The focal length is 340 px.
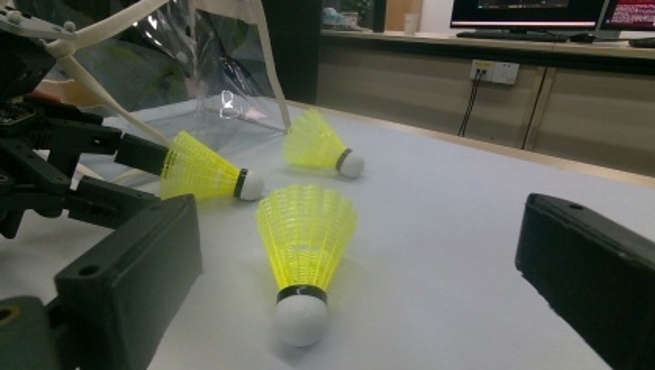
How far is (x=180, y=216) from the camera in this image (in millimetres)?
73

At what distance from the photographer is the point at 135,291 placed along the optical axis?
5.7cm

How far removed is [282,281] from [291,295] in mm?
15

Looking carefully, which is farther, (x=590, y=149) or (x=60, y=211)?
(x=590, y=149)

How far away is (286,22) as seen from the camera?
1.328 metres

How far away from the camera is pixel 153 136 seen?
31.2cm

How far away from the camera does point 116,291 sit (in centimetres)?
5.2

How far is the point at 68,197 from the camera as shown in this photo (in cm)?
17.5

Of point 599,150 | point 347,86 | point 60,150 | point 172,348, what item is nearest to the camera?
point 172,348

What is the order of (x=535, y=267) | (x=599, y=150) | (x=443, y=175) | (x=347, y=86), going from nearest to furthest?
(x=535, y=267)
(x=443, y=175)
(x=599, y=150)
(x=347, y=86)

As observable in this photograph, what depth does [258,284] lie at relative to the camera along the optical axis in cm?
21.1

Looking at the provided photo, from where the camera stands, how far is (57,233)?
0.833ft

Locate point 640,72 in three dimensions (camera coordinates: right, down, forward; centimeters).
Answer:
(109.9, -39.6, 118.5)

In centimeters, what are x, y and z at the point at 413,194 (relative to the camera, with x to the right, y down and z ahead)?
(8.1, 0.9, 32.2)

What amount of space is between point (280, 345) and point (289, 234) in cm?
5.8

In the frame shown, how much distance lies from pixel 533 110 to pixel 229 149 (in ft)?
4.656

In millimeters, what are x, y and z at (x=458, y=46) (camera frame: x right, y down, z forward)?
(585, -620, 1502)

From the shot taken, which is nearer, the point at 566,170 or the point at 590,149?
the point at 566,170

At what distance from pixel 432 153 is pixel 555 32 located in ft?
5.091

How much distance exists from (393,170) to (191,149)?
0.204m

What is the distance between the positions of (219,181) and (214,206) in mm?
23

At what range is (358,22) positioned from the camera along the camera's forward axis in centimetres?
202.0

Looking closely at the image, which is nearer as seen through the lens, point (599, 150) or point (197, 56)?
point (197, 56)
